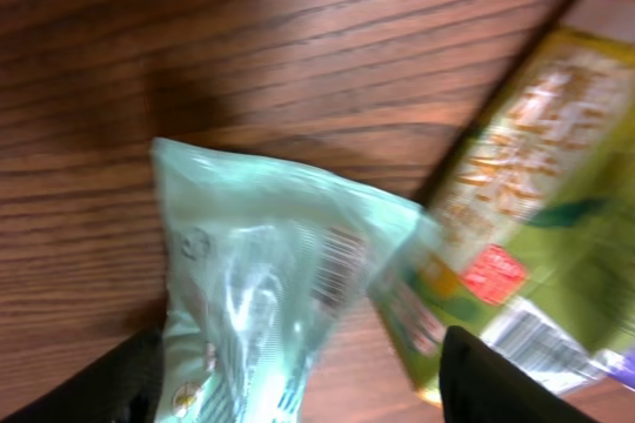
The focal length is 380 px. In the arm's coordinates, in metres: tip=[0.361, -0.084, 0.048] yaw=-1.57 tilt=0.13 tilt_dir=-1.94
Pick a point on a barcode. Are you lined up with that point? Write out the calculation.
Barcode: pixel (338, 264)
Going straight down, the gripper lands at: (278, 249)
Offset right in the picture ≈ 0.021 m
Offset up in the picture ≈ -0.006 m
Picture right, in the arm's axes = (cos(yaw), sin(yaw)) = (cos(-1.57), sin(-1.57)) = (0.001, -1.000)
Picture up, in the arm's axes = (-sin(yaw), cos(yaw)) = (1.000, 0.001)
Move = offset right × picture right + offset up × picture up = 0.021 × (0.001, -1.000) + (-0.006) × (1.000, 0.001) = (-0.006, -0.021) m
Goal = tip + move = (0.361, -0.084) + (-0.006, -0.021) = (0.355, -0.105) m
Distance to move = √((-0.006)² + (-0.021)²) = 0.022 m
Lined up (within 0.02 m)? 0.022 ≥ 0.02, so no
